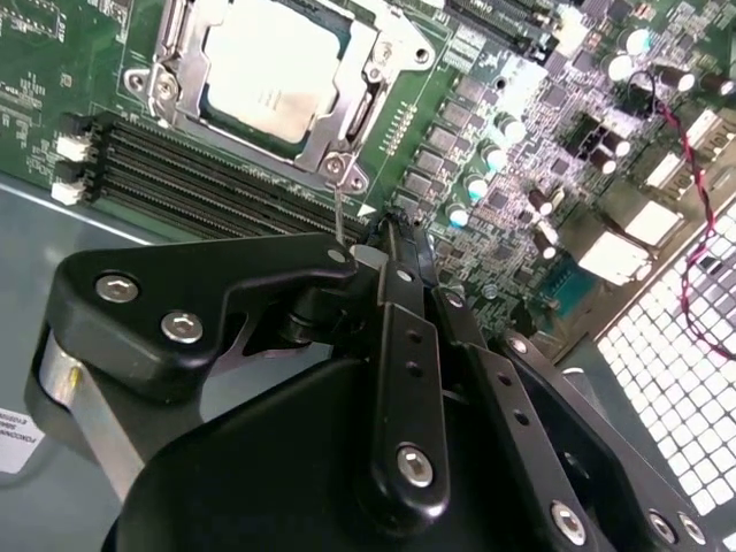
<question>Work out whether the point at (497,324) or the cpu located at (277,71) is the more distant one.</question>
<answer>point at (497,324)</answer>
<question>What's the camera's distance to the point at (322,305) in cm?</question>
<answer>11.0</answer>
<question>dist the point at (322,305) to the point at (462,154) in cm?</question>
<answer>11.0</answer>
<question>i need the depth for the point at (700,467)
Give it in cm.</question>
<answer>13.7</answer>
